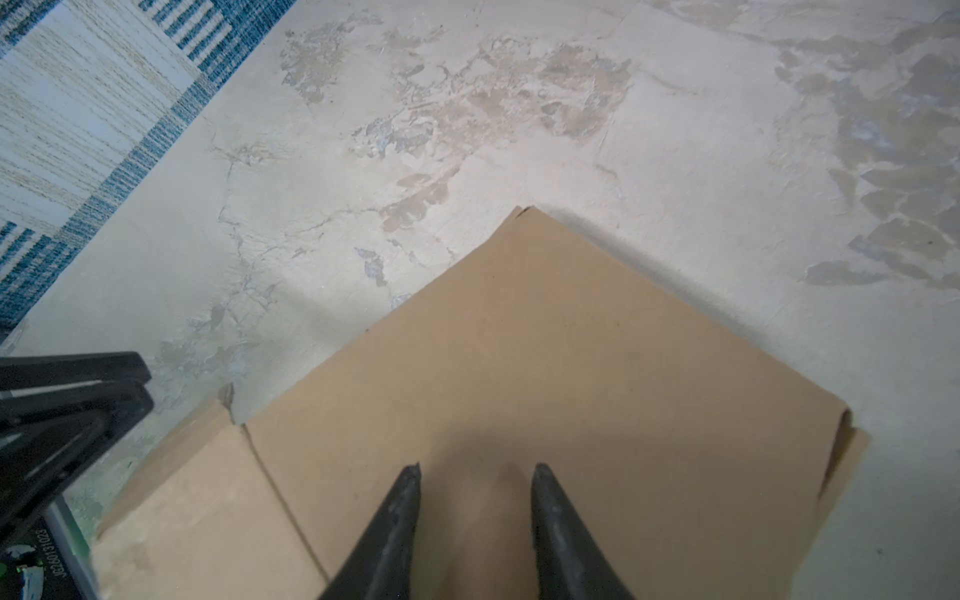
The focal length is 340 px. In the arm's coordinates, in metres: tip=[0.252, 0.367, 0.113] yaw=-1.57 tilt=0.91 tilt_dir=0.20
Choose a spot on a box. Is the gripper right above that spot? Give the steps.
Box: pixel (544, 337)
Where the gripper would land: (477, 486)
Error right in the image ≈ 0.023 m
Error up in the image ≈ 0.046 m
Image right, in the arm's axes = (cos(yaw), sin(yaw)) = (cos(-1.57), sin(-1.57)) = (0.001, -1.000)
Image up, in the arm's axes = (-sin(yaw), cos(yaw)) = (1.000, 0.001)
Move = error right * image right + error up * image up = 0.023 * (0.001, -1.000) + 0.046 * (1.000, 0.001) = (0.046, -0.023) m
Goal = tip + move = (0.252, 0.367) + (0.046, -0.023) = (0.298, 0.344) m
Length of the move = sqrt(0.046^2 + (-0.023)^2) = 0.051 m
Lined up (within 0.02 m)? 0.051 >= 0.02, so no
